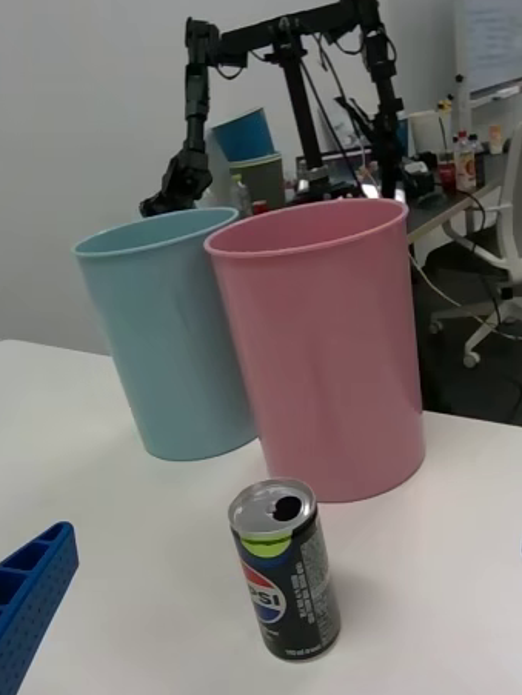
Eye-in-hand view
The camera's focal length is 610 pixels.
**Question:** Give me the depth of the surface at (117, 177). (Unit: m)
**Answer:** 1.895

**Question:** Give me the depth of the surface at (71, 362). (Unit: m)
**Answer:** 0.957

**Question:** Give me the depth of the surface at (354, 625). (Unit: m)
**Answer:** 0.384

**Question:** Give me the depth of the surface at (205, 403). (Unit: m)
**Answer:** 0.590

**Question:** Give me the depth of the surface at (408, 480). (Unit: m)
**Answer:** 0.510

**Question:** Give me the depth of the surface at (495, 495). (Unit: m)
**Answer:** 0.467

